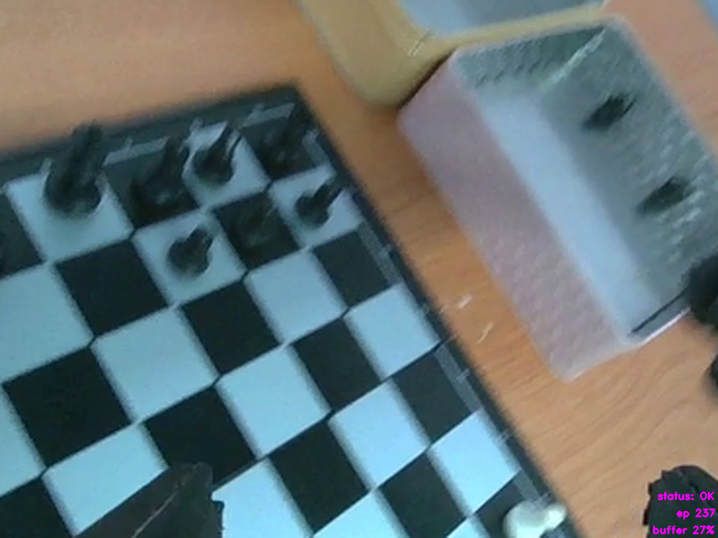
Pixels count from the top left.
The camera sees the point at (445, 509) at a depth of 0.303 m.
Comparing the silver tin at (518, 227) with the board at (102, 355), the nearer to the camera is the board.
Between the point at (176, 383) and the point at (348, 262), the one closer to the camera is the point at (176, 383).
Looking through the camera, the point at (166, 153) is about 0.302 m away.
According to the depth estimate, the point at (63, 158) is 0.267 m from the camera.
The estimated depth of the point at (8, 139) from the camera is 0.301 m.
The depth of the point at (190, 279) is 0.293 m.
